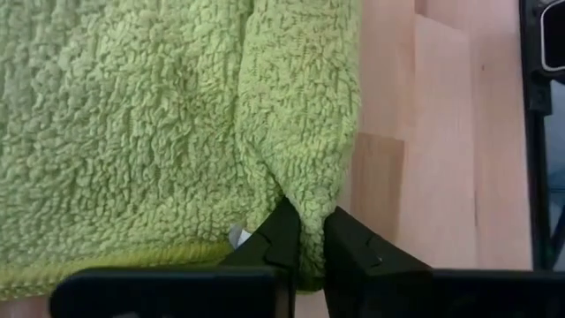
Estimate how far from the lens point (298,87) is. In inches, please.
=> 3.6in
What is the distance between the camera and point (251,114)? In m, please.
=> 0.093m
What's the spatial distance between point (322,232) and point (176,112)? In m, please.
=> 0.058m
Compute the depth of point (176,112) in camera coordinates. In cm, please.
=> 9.0cm
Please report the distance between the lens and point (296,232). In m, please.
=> 0.076m
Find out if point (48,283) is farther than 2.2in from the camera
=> yes
